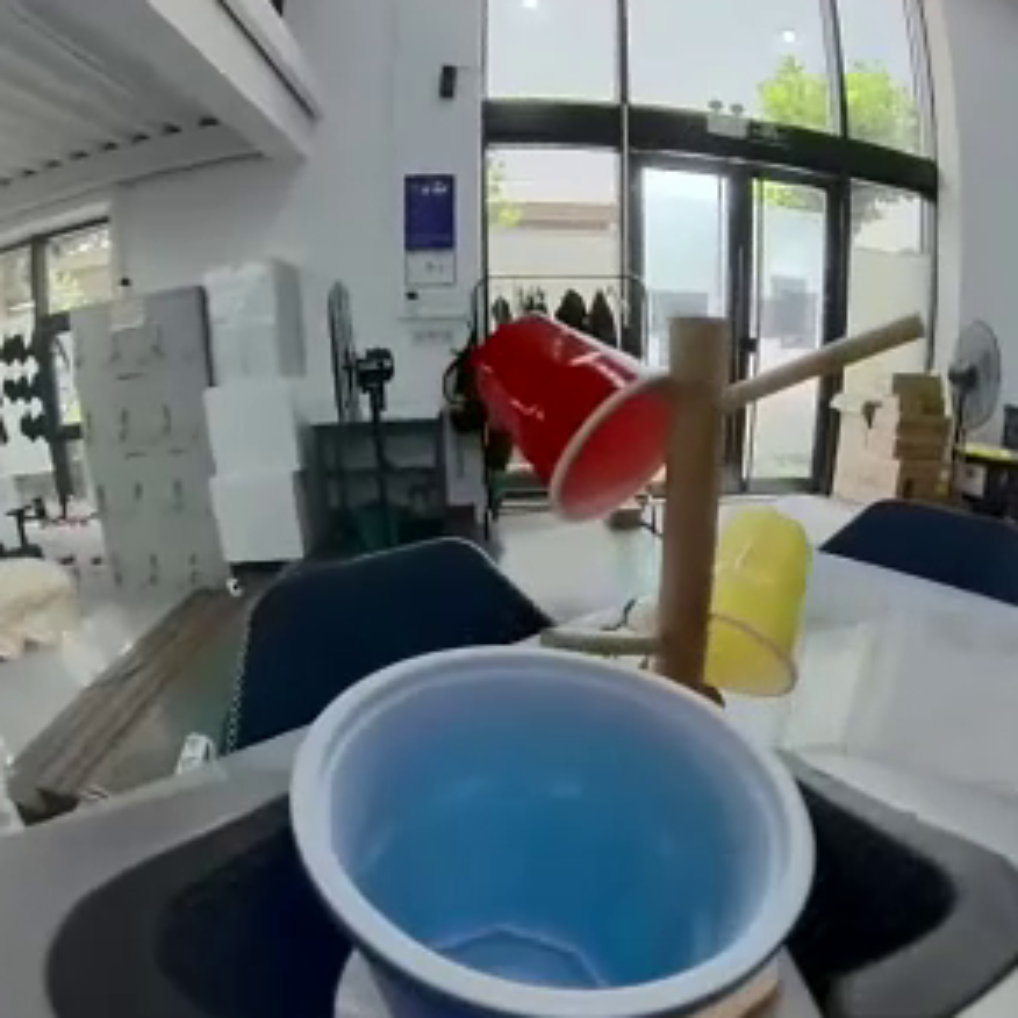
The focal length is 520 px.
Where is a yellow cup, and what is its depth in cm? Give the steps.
Position in the image: (765, 552)
Edge pixels: (744, 695), (770, 509)
Apparent size = sqrt((770 - 744)**2 + (695 - 509)**2) = 188 px
True size ~ 9.1 cm
Depth = focal length * true size / apparent size = 520 * 9.1 / 188 = 25.2 cm
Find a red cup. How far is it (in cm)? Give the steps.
Position in the image: (576, 406)
Edge pixels: (518, 444), (636, 363)
Apparent size = sqrt((636 - 518)**2 + (444 - 363)**2) = 143 px
True size ~ 5.6 cm
Depth = focal length * true size / apparent size = 520 * 5.6 / 143 = 20.4 cm
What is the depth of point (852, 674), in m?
0.51
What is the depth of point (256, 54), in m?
1.81
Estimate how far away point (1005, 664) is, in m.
0.50
